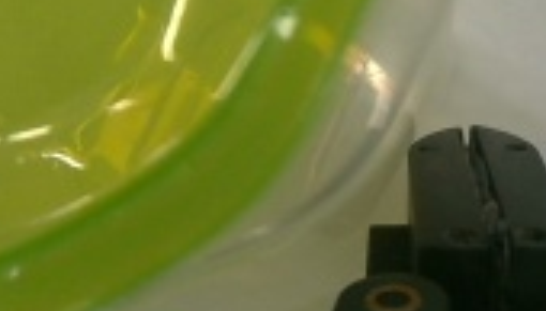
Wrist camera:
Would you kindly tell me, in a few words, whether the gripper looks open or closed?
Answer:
Closed, or nearly so
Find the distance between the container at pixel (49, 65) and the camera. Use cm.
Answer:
14.6 centimetres
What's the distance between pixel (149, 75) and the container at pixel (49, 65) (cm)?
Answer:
2.5 centimetres
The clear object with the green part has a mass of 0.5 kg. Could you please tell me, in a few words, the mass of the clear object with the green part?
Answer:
0.5 kg
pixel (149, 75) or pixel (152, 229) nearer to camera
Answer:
Pixel (152, 229)
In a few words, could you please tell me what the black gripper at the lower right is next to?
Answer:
A clear object with a green rim
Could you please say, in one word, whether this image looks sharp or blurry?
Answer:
Blurry
